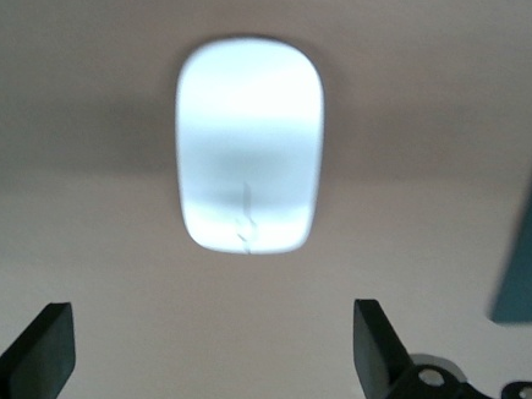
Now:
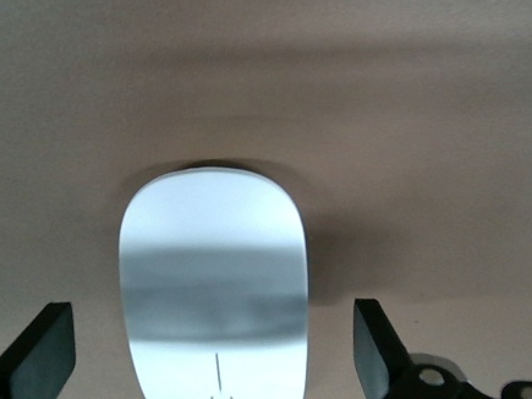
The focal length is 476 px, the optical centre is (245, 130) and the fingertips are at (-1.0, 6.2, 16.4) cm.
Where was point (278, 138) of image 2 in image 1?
[306, 17]
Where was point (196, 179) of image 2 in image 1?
[239, 48]
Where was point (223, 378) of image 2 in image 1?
[250, 212]
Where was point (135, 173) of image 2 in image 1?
[186, 44]
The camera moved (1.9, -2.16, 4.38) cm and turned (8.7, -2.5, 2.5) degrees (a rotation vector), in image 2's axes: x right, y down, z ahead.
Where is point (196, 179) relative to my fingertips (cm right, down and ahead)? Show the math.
Same point in image 1: (239, 48)
Lens distortion: small
With the camera's turn undone = (239, 48) rotated by (-8.7, 2.5, -2.5) degrees = (258, 121)
Disparity in x = 258 - 196 = 62 px
Pixels from centre = 258 - 245 = 13 px
Depth = (focal length * move right - pixels from centre * move ahead) / disparity = (476 * 1.9 - 13 * 4.38) / 62 = (904.4 - 56.94) / 62 = 847.46 / 62 = 13.7 cm
Right of the camera = (x - centre x) * depth / focal length = (196 - 245) * 13.7 / 476 = -1.4 cm
Down from the camera = (y - centre y) * depth / focal length = (179 - 130) * 13.7 / 476 = 1.4 cm
From the fingertips = (right, down, depth) - fingertips = (-1.4, 1.4, 13.7) - (-1.0, 6.2, 16.4) = (-0.4, -4.8, -2.7) cm
Is that point where the fingertips would close? no
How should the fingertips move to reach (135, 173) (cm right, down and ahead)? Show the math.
Same point in image 1: (186, 44)
Lens distortion: small
With the camera's turn undone = (186, 44) rotated by (-8.7, 2.5, -2.5) degrees = (206, 120)
Disparity in x = 206 - 135 = 71 px
Pixels from centre = 206 - 245 = -39 px
Depth = (focal length * move right - pixels from centre * move ahead) / disparity = (476 * 1.9 - (-39) * 4.38) / 71 = (904.4 - (-170.82)) / 71 = 1075.22 / 71 = 15.1 cm
Right of the camera = (x - centre x) * depth / focal length = (135 - 245) * 15.1 / 476 = -3.5 cm
Down from the camera = (y - centre y) * depth / focal length = (173 - 130) * 15.1 / 476 = 1.4 cm
From the fingertips = (right, down, depth) - fingertips = (-3.5, 1.4, 15.1) - (-1.0, 6.2, 16.4) = (-2.5, -4.8, -1.3) cm
Is that point where the fingertips would close? no
